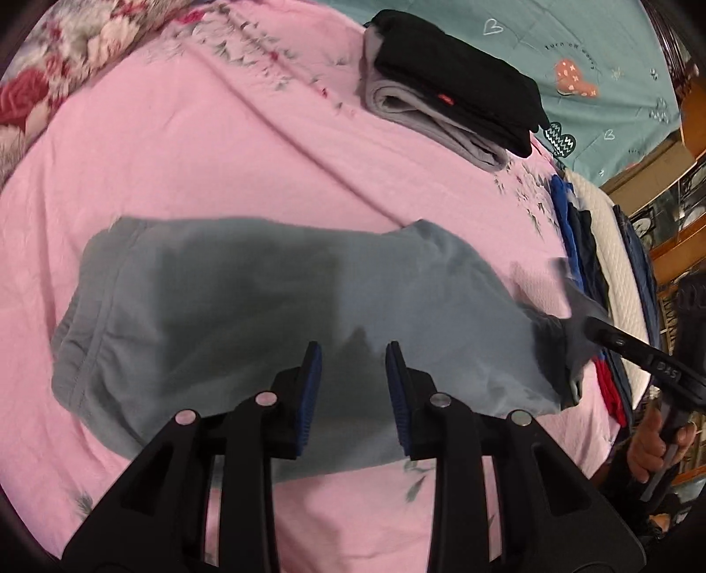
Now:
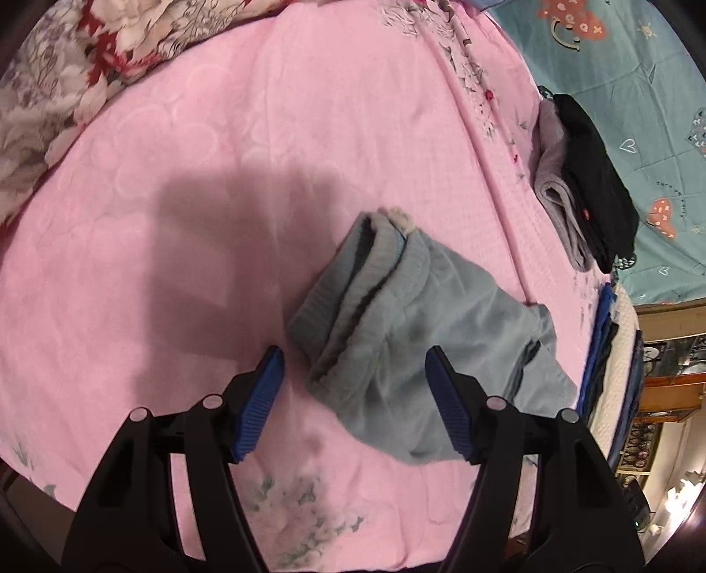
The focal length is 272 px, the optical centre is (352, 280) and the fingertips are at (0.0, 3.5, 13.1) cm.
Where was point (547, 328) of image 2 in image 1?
[449, 248]
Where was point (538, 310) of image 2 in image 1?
[414, 231]
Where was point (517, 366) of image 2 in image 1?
[420, 311]
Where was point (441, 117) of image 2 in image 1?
[201, 105]
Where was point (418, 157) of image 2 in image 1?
[169, 153]
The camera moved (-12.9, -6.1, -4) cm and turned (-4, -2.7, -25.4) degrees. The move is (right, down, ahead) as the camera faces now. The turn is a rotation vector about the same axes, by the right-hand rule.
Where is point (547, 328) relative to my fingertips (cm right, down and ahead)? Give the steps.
Same point in image 1: (449, 248)
Lens distortion: too large to triangulate
Estimated depth ≈ 25.6 cm
Right of the camera ≈ 22.9 cm
Down from the camera ≈ 5.7 cm
Offset = (right, down, depth) - fingertips = (22.9, 5.7, 25.6) - (0.0, 3.5, 13.1) = (22.9, 2.2, 12.5) cm
Is that point where the fingertips would close? no
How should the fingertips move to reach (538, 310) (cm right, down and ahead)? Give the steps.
Same point in image 1: (414, 231)
Lens distortion: too large to triangulate
Estimated depth ≈ 24.9 cm
Right of the camera ≈ 20.6 cm
Down from the camera ≈ 3.4 cm
Offset = (right, down, depth) - fingertips = (20.6, 3.4, 24.9) - (0.0, 3.5, 13.1) = (20.6, -0.1, 11.8) cm
Is that point where the fingertips would close? no
